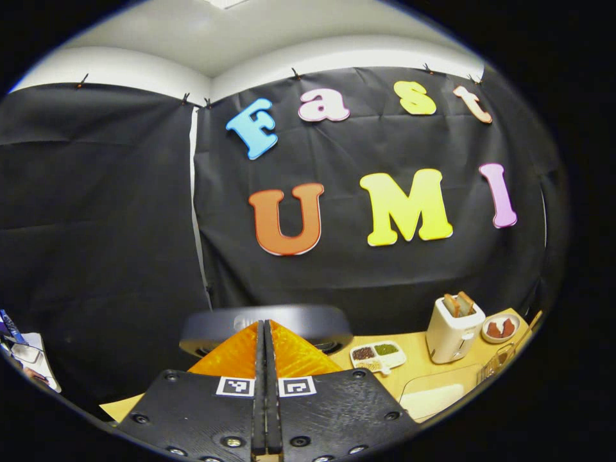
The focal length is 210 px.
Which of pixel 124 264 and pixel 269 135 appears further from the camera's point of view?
pixel 269 135

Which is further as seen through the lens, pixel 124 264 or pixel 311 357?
pixel 124 264

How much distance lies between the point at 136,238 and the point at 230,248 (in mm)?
411

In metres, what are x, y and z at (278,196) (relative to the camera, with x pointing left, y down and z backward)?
(0.115, -0.160, -0.808)

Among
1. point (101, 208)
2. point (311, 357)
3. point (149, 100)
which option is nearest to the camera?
point (311, 357)

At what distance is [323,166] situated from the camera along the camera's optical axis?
77.1 cm

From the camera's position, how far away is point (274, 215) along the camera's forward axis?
808 mm

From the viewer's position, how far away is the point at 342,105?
750 millimetres

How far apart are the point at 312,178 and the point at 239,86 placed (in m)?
1.194

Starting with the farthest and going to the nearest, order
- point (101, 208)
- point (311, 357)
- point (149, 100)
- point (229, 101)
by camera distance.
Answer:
point (229, 101), point (149, 100), point (101, 208), point (311, 357)

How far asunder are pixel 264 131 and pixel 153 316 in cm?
105.5

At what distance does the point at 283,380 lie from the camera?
0.061 meters

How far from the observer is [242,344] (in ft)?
0.317

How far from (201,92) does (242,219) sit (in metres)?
1.406

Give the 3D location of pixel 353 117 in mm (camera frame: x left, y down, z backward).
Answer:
(-223, -544, -745)

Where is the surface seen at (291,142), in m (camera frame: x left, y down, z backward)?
(0.055, -0.433, -0.805)

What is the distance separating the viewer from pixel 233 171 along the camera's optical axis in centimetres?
87.3

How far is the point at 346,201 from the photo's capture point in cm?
74.3

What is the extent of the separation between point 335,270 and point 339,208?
0.255 metres

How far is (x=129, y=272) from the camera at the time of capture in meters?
0.548

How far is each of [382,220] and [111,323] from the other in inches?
43.59

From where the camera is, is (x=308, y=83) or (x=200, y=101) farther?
(x=200, y=101)

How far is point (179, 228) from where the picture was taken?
78.3cm
